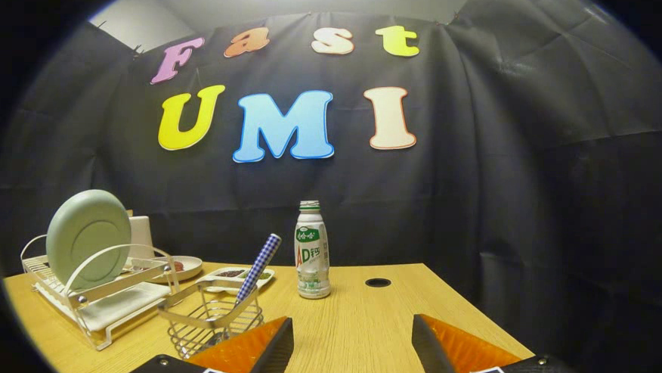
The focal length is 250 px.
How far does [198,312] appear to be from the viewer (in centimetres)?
32.7

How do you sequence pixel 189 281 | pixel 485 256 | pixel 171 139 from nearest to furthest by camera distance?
pixel 189 281, pixel 485 256, pixel 171 139

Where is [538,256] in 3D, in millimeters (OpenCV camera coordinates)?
(557, 193, 467)

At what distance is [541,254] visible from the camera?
0.458 meters

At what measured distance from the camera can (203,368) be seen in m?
0.061

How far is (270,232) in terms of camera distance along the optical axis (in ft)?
2.595

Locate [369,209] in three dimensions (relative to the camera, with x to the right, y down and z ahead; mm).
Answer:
(124, 87, 799)

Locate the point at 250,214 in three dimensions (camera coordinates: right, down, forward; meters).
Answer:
(-0.272, 0.100, 0.798)

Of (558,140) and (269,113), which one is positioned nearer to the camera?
(558,140)

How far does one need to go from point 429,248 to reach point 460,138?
475 millimetres

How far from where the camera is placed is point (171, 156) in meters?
0.829

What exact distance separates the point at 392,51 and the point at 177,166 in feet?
3.333

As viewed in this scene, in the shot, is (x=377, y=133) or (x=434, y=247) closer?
(x=434, y=247)

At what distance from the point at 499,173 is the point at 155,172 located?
1.260 metres

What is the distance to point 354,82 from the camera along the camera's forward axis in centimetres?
87.4

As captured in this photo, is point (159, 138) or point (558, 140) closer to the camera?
point (558, 140)

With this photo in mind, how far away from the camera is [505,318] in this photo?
514mm

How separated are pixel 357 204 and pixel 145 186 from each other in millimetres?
862

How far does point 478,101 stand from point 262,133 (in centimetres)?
80.7

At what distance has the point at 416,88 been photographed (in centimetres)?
86.6

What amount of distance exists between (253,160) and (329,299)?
0.598m

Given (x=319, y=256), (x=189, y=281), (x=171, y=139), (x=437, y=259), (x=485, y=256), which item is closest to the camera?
(x=319, y=256)

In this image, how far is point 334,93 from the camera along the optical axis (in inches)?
34.07
